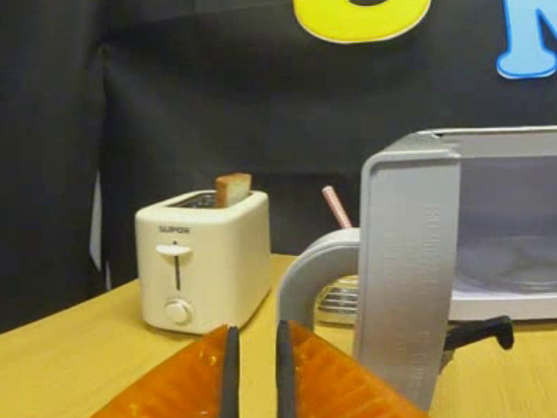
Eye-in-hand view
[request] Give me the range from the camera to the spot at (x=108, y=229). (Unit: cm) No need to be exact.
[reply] 103 centimeters
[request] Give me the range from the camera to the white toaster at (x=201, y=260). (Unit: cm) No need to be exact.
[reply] 50 centimeters
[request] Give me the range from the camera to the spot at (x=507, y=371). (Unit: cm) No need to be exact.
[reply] 36 centimeters
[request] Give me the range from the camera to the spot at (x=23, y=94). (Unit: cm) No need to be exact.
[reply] 77 centimeters
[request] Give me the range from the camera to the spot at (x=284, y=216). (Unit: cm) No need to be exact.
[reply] 88 centimeters
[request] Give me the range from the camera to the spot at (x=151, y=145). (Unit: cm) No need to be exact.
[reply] 94 centimeters
